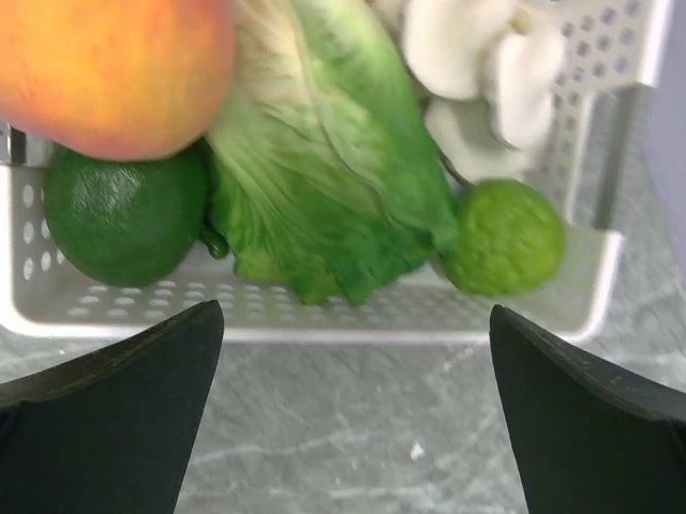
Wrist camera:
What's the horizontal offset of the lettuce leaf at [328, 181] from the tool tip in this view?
1.4 centimetres left
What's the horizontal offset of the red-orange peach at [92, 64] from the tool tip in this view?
6.7 centimetres left
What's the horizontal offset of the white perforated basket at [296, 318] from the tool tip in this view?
3.1 centimetres left
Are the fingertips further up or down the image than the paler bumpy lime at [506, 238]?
down
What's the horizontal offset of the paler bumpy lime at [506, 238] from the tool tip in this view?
7.7 centimetres right
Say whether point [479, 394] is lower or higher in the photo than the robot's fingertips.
lower
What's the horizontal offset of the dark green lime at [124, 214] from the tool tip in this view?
9.3 centimetres left
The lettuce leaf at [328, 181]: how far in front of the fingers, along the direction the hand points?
approximately 6.7 centimetres
